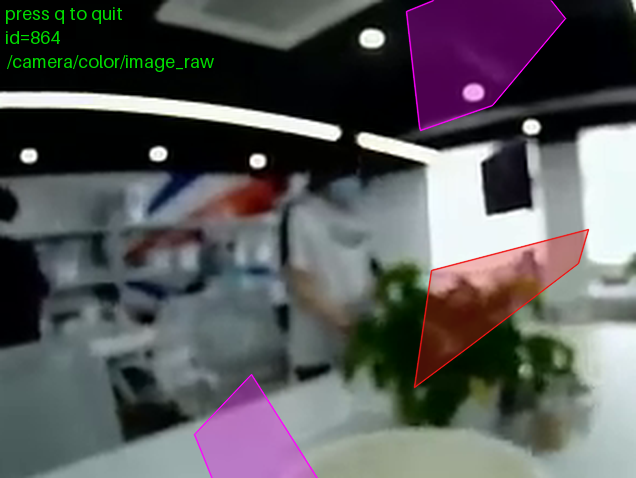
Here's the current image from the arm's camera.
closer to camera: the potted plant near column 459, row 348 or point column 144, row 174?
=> the potted plant near column 459, row 348
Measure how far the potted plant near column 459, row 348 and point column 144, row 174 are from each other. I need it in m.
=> about 5.41 metres
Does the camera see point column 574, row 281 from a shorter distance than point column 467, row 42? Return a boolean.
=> false
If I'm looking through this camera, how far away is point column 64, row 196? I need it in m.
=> about 4.64 metres
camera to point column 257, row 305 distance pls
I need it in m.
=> about 3.00 metres
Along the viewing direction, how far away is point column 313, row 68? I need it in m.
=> about 4.13 metres
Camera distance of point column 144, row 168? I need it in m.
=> about 5.42 metres
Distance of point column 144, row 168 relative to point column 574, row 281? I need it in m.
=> about 5.39 metres
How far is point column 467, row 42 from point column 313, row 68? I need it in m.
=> about 1.39 metres
